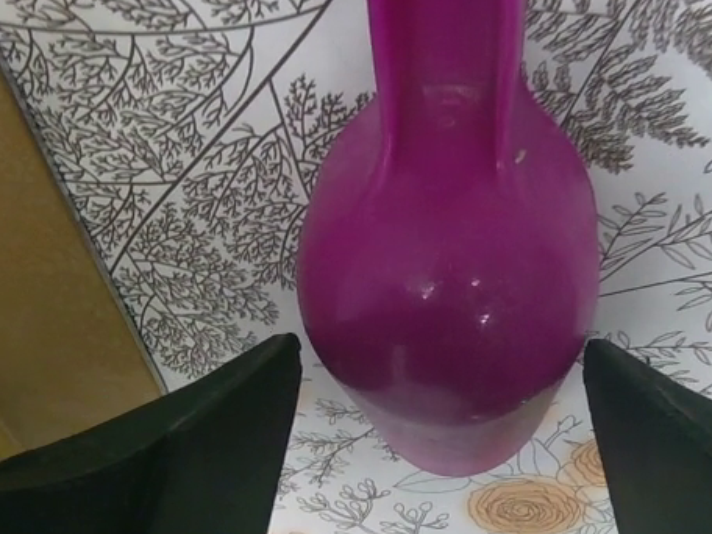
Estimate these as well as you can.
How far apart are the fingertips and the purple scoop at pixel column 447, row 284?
4.6 centimetres.

